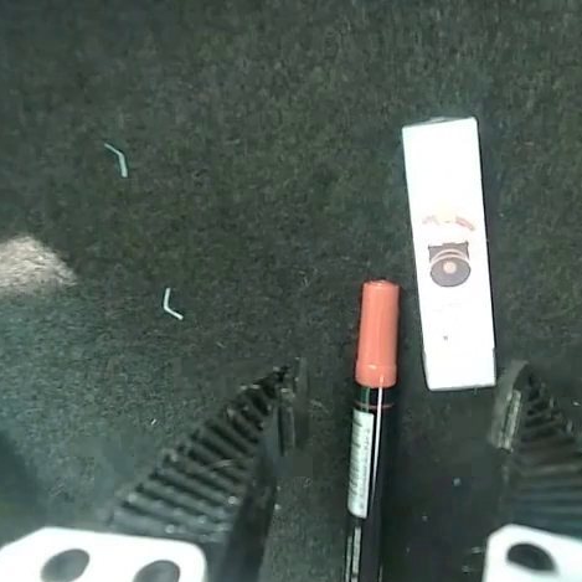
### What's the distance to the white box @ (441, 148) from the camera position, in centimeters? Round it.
It's about 15 cm away.

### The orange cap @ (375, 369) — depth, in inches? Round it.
I'd estimate 6 in.

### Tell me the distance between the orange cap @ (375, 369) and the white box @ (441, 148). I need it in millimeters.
I'd say 60 mm.

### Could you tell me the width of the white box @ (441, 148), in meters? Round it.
Around 0.02 m, I'd say.

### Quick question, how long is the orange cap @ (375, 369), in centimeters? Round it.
Best guess, 3 cm.

